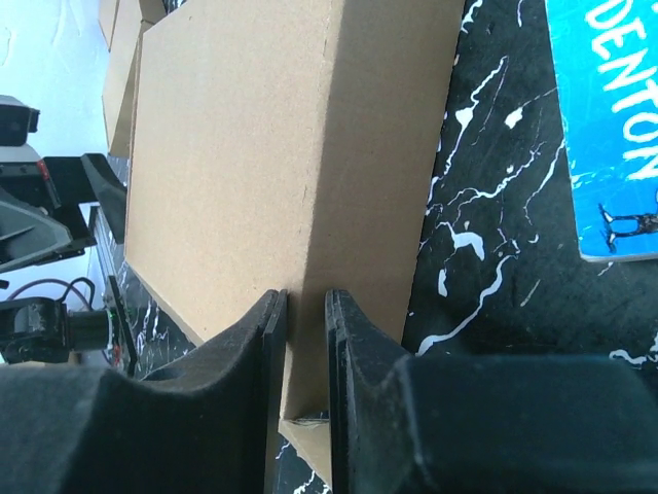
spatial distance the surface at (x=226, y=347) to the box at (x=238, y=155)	115 millimeters
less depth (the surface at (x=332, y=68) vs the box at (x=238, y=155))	The surface at (x=332, y=68)
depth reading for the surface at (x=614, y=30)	98 millimeters
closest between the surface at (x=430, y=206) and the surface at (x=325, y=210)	The surface at (x=325, y=210)
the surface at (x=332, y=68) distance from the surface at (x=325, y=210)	45 millimeters
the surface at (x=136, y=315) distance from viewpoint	552 millimeters
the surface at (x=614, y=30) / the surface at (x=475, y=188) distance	67 millimeters
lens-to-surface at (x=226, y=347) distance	87 millimeters
